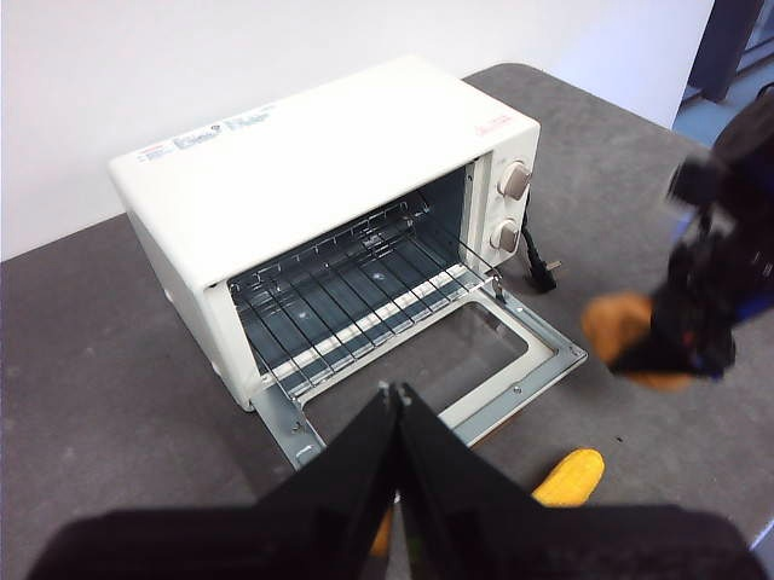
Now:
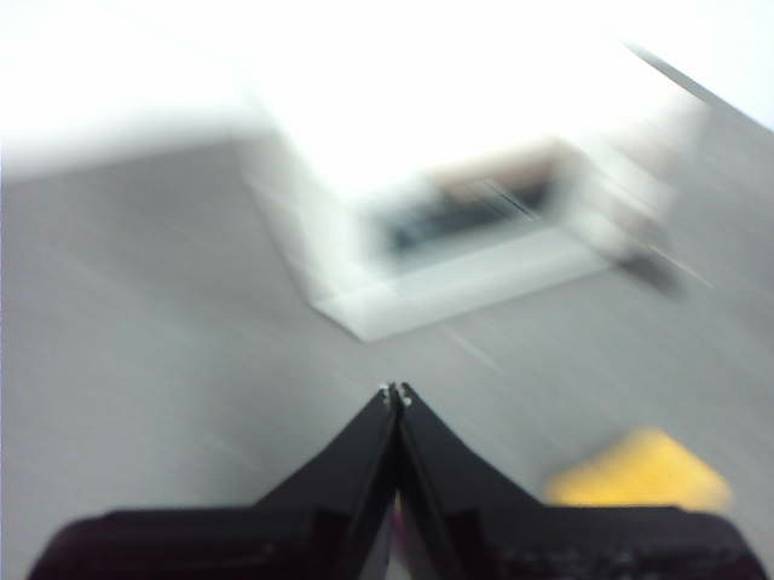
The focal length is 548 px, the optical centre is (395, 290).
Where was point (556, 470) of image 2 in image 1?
hidden
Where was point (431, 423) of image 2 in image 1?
on the gripper
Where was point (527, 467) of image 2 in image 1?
hidden
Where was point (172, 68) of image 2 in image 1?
[41, 183]
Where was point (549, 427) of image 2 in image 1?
hidden
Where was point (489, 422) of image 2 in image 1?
hidden
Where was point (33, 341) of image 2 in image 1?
out of view
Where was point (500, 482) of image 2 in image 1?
on the gripper
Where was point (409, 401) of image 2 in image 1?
on the gripper
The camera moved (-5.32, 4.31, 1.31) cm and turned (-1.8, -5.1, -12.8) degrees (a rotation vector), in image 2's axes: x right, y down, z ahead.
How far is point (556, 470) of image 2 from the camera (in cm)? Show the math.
Same point in image 1: hidden, so can't triangulate
Depth ~ 47.5 cm
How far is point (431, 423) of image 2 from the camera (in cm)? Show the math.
Same point in image 1: it moves with the camera, so can't triangulate
Depth ~ 10.6 cm
